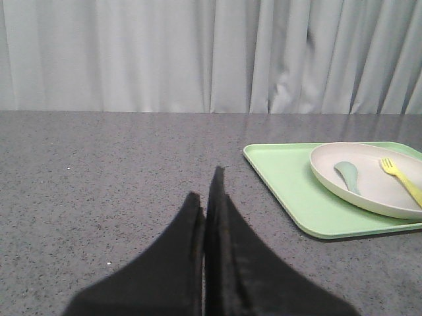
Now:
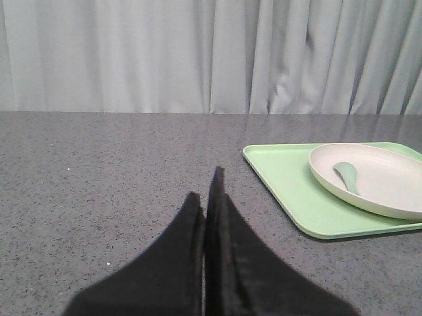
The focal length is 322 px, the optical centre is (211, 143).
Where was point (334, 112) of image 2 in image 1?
[335, 111]
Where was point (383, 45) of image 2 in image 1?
[384, 44]
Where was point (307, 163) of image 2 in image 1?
[308, 163]
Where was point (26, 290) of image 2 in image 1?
[26, 290]
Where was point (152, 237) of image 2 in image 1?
[153, 237]
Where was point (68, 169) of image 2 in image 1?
[68, 168]
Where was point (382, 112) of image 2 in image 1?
[383, 112]
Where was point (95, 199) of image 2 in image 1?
[95, 199]
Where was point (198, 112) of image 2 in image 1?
[198, 111]
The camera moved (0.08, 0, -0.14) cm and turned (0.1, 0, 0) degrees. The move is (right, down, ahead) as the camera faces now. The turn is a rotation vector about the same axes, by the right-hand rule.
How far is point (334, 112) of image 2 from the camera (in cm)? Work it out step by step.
In image 1: (335, 111)
Lens distortion: small
With the camera's turn undone = (335, 111) rotated by (-0.1, 0, 0) degrees = (335, 112)
Disparity in x = 335 - 334 = 1 px, too small to triangulate
Estimated depth ≈ 93.7 cm
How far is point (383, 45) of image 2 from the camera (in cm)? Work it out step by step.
In image 1: (384, 44)
Lens distortion: small
With the camera's turn undone = (384, 44) rotated by (-0.1, 0, 0) degrees = (384, 45)
Disparity in x = 384 - 383 = 1 px, too small to triangulate
Estimated depth ≈ 87.4 cm
